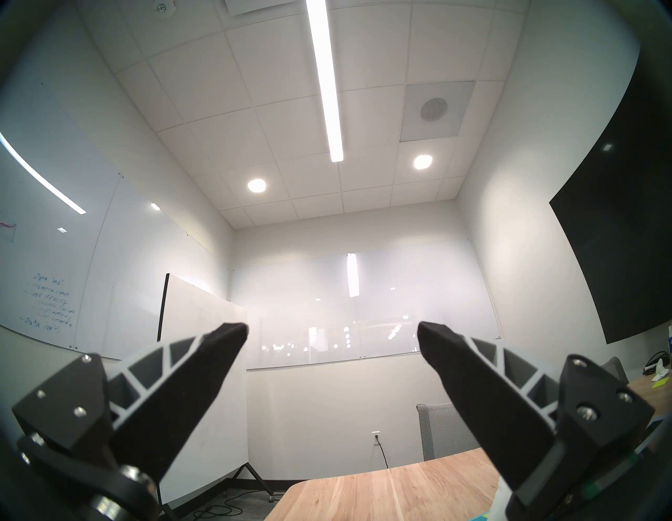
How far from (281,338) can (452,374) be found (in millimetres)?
2929

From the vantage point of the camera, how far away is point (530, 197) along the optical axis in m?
1.869

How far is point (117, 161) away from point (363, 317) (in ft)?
8.571

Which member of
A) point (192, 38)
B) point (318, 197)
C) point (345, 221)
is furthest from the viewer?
point (345, 221)

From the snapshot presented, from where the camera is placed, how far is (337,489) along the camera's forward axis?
0.642m

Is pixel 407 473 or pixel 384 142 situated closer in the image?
pixel 407 473

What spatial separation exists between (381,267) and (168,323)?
223.7cm

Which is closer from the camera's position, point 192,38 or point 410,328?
point 192,38

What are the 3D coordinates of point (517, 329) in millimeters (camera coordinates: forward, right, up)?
(2240, 1745, -672)

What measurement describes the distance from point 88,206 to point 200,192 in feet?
4.791

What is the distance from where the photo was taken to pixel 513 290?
89.45 inches

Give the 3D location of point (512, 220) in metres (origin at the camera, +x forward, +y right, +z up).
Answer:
(2.165, 1.608, 0.346)

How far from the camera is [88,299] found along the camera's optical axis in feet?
4.093

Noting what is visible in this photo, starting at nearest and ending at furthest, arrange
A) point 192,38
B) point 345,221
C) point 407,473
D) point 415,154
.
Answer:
point 407,473 < point 192,38 < point 415,154 < point 345,221

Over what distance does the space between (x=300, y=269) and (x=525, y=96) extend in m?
2.771

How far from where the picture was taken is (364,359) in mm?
2621

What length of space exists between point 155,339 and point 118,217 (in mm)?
921

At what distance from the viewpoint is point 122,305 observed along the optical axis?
1511 mm

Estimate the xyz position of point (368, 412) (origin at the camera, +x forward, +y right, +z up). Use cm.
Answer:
(240.2, 33.8, -151.4)

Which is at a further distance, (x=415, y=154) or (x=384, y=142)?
(x=415, y=154)

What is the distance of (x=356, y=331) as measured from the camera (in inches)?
108.41

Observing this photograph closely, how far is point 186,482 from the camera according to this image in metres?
1.344

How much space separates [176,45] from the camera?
140.4 cm
